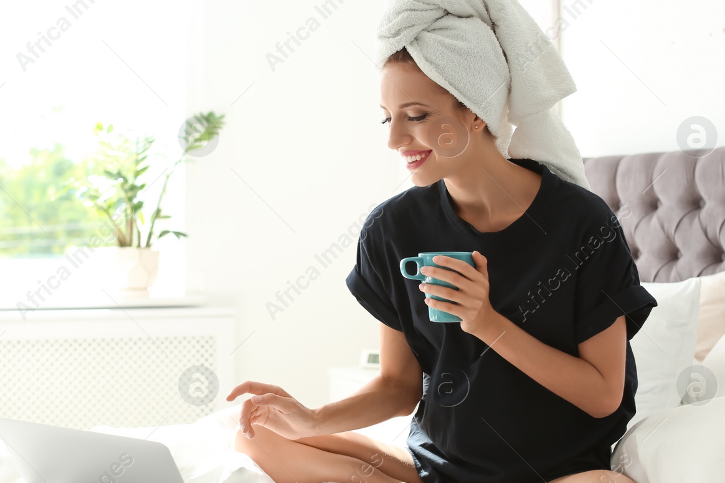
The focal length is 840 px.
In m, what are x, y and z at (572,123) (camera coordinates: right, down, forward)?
(0.67, -0.37, 2.72)

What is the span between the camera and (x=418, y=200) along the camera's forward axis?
161cm

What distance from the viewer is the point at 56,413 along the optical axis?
9.64ft

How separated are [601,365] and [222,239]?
2183 mm

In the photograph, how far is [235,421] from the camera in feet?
6.02

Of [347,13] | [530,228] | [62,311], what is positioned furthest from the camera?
[347,13]

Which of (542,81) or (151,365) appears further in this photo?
(151,365)

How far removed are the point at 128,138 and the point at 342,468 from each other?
2158 mm

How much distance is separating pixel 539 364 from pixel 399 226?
1.32ft

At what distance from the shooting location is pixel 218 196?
3.32 m

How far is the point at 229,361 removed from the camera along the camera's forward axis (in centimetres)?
323

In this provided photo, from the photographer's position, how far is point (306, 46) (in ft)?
11.5

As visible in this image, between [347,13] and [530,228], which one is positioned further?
[347,13]

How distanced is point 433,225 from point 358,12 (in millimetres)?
2236

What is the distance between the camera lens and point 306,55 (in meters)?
3.49

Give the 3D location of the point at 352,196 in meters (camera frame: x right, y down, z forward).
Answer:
(-0.04, -0.19, 3.56)

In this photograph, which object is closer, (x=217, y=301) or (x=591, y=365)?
(x=591, y=365)

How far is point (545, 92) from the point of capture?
1.44 metres

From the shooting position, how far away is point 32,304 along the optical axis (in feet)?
9.92

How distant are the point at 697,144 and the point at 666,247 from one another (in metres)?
0.28

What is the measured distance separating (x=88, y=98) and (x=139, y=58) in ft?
0.84

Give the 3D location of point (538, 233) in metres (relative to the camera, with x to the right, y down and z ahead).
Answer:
(0.30, -0.01, 1.45)

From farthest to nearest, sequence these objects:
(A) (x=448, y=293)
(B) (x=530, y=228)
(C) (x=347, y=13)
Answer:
1. (C) (x=347, y=13)
2. (B) (x=530, y=228)
3. (A) (x=448, y=293)
